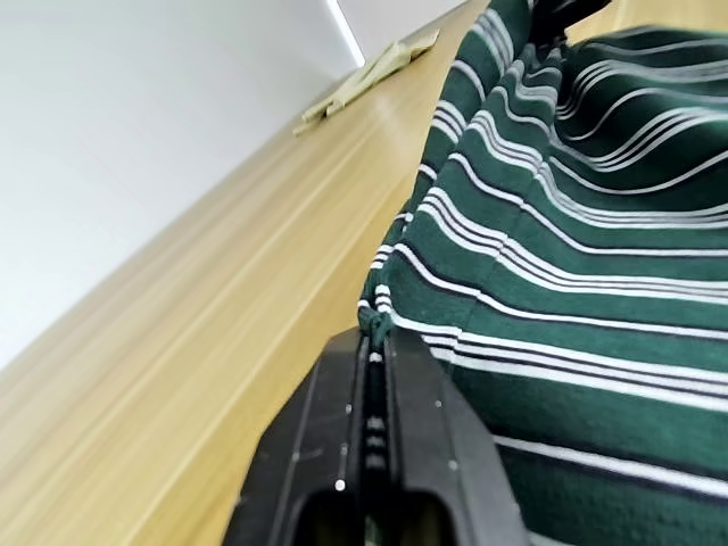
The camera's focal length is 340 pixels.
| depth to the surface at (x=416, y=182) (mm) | 118 |
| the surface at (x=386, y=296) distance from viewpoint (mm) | 95 |
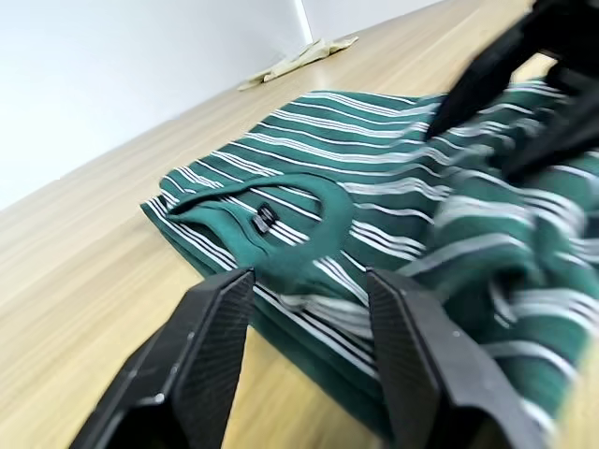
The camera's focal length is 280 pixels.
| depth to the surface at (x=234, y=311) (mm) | 83 |
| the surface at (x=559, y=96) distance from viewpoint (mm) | 150 |
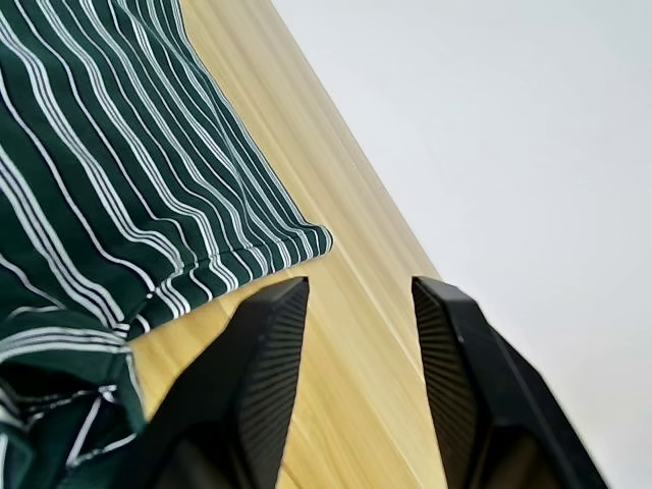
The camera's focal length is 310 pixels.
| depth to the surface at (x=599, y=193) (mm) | 548 |
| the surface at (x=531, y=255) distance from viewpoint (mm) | 609 |
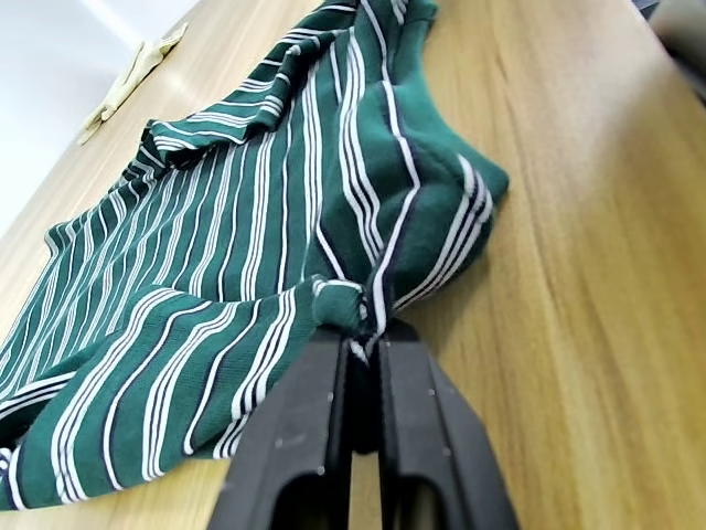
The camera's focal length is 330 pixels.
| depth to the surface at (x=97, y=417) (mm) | 132 |
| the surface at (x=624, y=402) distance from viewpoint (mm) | 82 |
